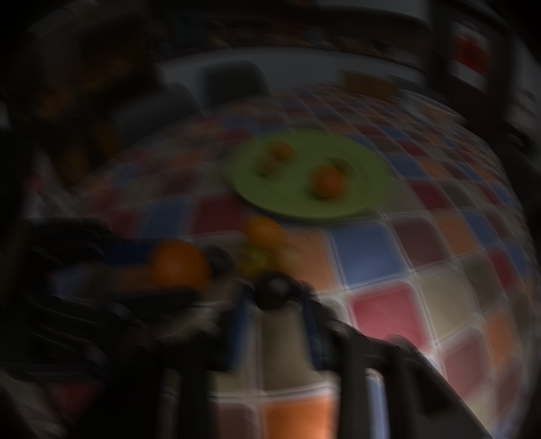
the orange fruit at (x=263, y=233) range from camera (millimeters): 181
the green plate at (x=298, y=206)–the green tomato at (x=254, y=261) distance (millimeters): 81
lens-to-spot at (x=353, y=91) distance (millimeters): 723
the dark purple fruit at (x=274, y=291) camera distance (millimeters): 116
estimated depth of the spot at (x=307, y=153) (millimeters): 311
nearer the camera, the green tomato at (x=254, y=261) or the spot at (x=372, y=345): spot at (x=372, y=345)
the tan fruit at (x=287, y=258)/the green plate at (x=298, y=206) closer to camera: tan fruit
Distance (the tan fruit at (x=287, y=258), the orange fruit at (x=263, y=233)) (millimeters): 32
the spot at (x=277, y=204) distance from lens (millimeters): 217
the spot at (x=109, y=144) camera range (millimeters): 750
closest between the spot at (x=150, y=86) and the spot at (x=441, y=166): spot at (x=441, y=166)
